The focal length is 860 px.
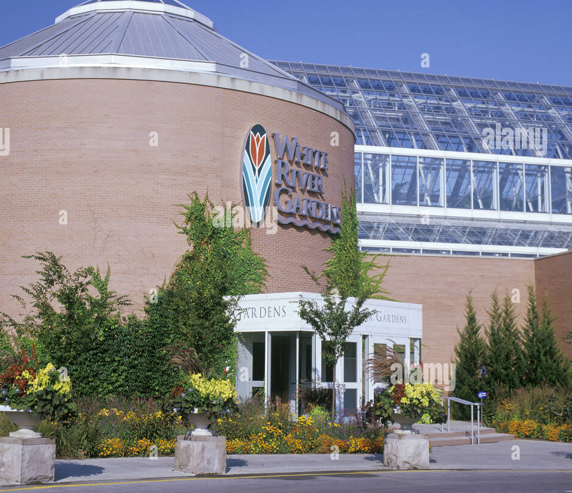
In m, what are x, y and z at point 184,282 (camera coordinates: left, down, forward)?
(3.33, 1.19, 27.92)

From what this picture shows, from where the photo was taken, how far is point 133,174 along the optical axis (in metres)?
28.6

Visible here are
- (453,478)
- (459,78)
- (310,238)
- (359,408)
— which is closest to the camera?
(453,478)

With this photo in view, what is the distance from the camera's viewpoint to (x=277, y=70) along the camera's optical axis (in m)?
35.4

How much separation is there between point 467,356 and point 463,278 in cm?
419

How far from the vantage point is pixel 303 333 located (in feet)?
89.1

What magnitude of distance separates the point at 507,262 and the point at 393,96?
17.4m

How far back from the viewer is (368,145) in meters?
46.5

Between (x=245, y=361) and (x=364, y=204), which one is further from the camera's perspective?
(x=364, y=204)

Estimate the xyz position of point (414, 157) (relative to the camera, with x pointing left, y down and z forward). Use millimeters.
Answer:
(-6976, -4812, 46857)

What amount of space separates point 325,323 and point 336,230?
957 centimetres

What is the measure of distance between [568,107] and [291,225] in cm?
3057

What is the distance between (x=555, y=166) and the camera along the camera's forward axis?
1918 inches

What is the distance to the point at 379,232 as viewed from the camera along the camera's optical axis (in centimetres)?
4302

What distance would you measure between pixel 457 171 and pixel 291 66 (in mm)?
14535

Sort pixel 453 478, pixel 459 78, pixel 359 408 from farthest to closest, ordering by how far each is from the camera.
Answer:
pixel 459 78
pixel 359 408
pixel 453 478

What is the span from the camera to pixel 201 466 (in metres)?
17.3

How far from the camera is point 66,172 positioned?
28.4m

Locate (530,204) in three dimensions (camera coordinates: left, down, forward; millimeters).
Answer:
(-13301, -2305, 47442)

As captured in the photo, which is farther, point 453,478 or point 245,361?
point 245,361

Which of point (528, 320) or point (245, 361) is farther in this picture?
point (528, 320)

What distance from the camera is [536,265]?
127 feet

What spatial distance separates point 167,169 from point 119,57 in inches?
179
